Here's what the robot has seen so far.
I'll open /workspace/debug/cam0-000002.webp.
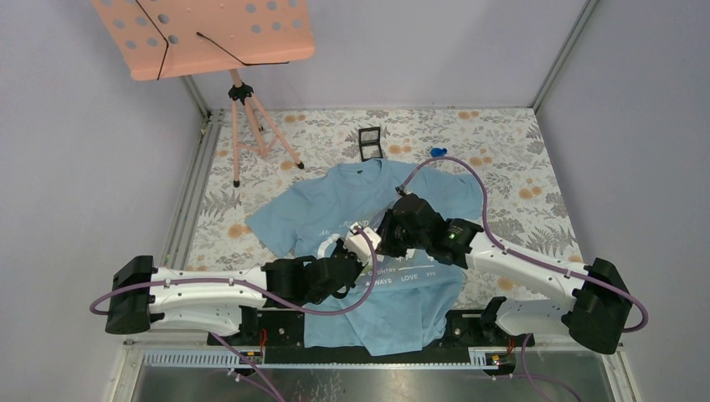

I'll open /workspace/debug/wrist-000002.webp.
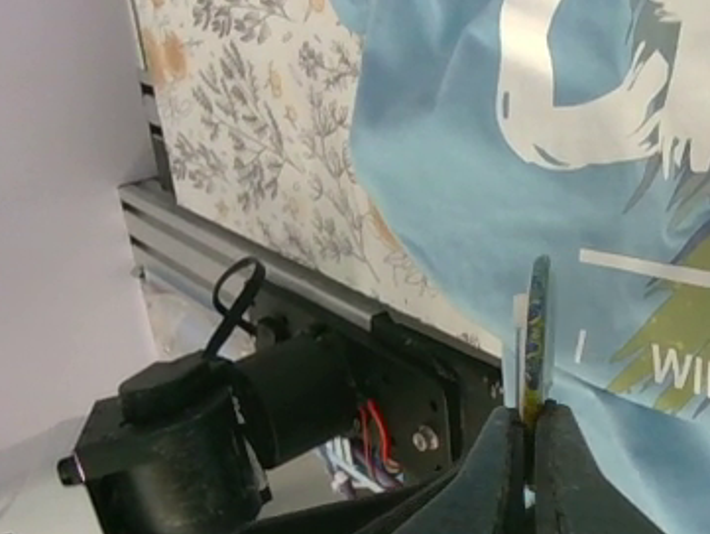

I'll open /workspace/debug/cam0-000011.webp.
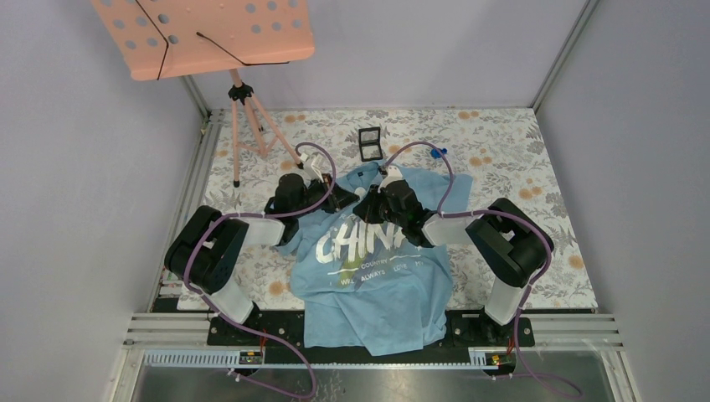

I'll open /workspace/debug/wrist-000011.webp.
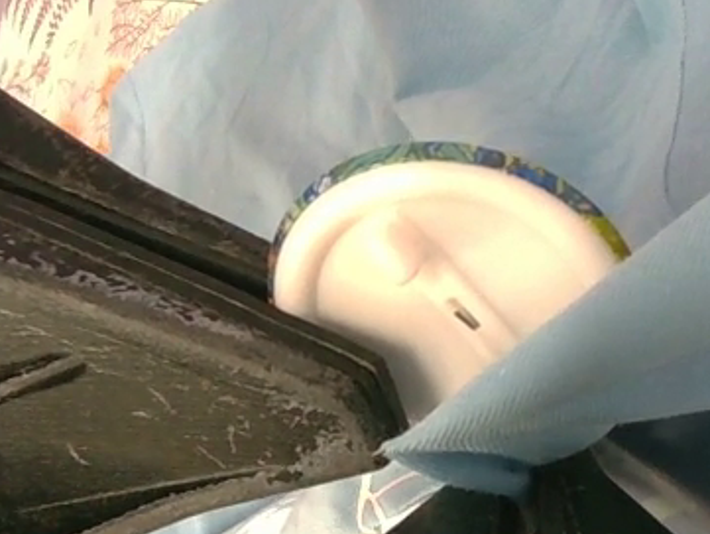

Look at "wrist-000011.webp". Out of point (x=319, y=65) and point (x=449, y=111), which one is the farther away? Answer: point (x=319, y=65)
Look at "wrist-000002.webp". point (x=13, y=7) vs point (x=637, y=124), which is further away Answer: point (x=13, y=7)
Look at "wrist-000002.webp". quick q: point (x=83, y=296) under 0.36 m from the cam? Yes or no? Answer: no
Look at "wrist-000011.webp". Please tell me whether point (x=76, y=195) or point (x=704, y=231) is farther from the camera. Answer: point (x=76, y=195)
